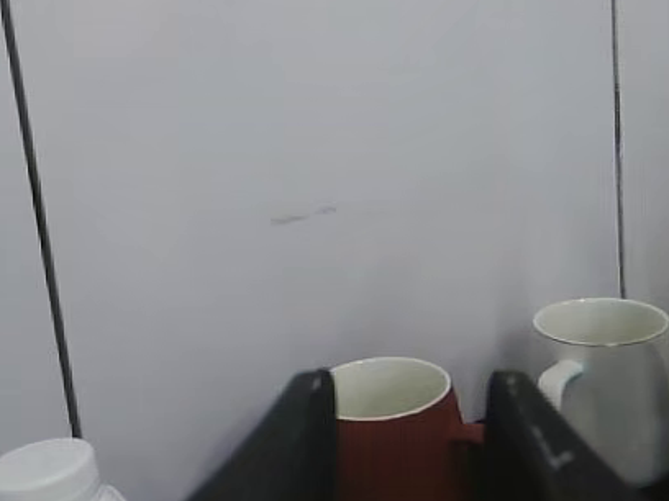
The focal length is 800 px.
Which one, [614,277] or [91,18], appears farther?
[614,277]

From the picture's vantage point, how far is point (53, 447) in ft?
1.047

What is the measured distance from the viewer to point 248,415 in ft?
1.557

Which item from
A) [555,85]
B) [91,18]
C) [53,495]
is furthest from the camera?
[555,85]

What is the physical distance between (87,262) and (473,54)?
0.265 metres

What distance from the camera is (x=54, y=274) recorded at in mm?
415

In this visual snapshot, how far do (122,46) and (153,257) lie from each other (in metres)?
0.110

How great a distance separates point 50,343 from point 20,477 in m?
0.128

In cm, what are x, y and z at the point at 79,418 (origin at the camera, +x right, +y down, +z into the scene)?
(-13.0, 8.6, 43.2)

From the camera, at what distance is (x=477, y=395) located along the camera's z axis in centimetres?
55.1

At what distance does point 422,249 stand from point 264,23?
0.560 feet

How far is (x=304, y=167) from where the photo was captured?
46.7 cm

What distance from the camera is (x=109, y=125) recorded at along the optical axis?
41.5 centimetres

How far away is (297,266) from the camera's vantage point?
1.556 feet

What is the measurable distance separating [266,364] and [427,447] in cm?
11.9

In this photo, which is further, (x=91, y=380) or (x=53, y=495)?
(x=91, y=380)

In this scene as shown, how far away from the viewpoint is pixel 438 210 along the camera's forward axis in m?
0.513

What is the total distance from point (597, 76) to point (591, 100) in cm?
1.8

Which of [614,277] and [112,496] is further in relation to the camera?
[614,277]

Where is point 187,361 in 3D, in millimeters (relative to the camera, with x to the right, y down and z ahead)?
(-80, 60, 453)

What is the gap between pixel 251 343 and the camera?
18.44 inches

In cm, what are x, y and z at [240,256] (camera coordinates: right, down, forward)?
(-5.3, 0.3, 45.7)

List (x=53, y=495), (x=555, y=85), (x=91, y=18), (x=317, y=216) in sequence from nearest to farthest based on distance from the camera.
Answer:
(x=53, y=495) < (x=91, y=18) < (x=317, y=216) < (x=555, y=85)
